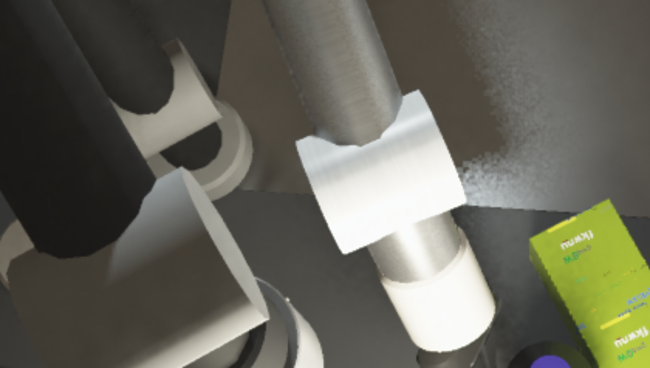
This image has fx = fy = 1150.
What is the Euclidean distance between the spot at 352,221 and the box located at 636,348?
1) 19.3 centimeters
2) 31.0 centimeters
3) 79.6 centimeters
4) 49.6 centimeters

2)

Depth reading at the box located at 636,348?
1) 52.0 centimeters
2) 87.1 centimeters

2)

From where this photo was taken, how far away is the spot at 618,265?
1) 41.2 centimeters
2) 193.9 centimeters
3) 89.3 centimeters
4) 19.0 centimeters

3)

I want the depth gap: how far behind the spot at 132,207 is the spot at 616,235?
1) 44.9 centimeters
2) 84.7 centimeters

1)

Let me know the depth of the spot at 229,76.
1) 206.7 centimeters
2) 107.9 centimeters

2)

